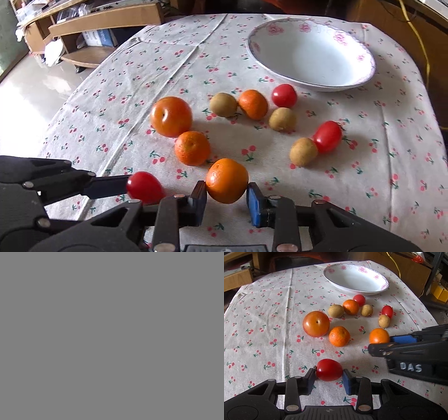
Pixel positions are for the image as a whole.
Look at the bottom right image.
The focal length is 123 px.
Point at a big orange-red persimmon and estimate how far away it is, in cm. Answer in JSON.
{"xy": [316, 324], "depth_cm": 17.5}
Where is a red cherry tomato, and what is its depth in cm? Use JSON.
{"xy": [329, 369], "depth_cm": 13.7}
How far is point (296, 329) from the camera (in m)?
0.209
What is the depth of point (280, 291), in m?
0.275
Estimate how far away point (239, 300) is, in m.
0.254
